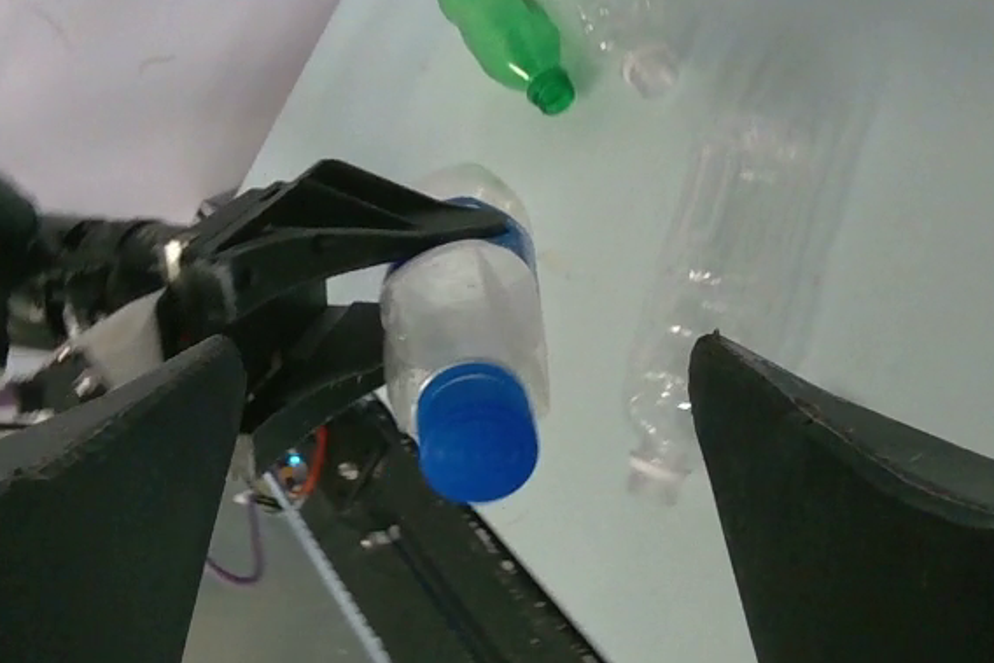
> If the arm's fingers were set just wide enough for the green bottle located at (508, 30), would they be too narrow for the blue cap located at (473, 418)?
No
> In a top-to-bottom list of what's in the photo, would the green bottle located at (508, 30) be placed ahead of the blue cap located at (473, 418)?
Yes
